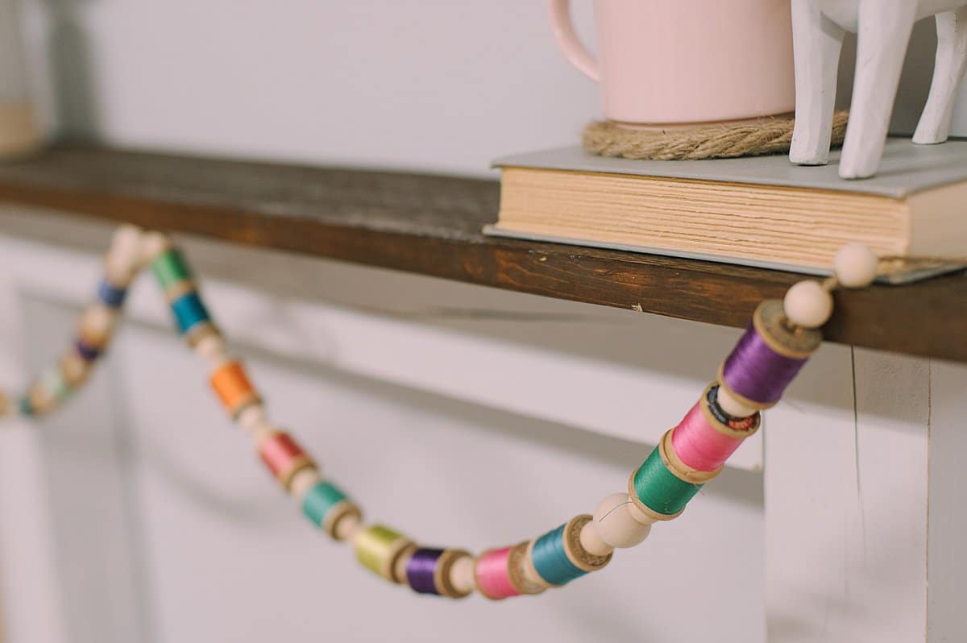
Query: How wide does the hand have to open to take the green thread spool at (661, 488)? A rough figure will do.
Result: 2 centimeters
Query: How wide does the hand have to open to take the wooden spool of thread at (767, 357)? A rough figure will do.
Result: 2 centimeters
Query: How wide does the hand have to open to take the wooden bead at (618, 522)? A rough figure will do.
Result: 2 centimeters
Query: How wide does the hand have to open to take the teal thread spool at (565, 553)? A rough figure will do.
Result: 2 centimeters
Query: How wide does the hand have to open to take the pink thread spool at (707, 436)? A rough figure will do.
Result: 2 centimeters
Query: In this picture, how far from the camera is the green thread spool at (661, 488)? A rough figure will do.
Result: 52 centimeters
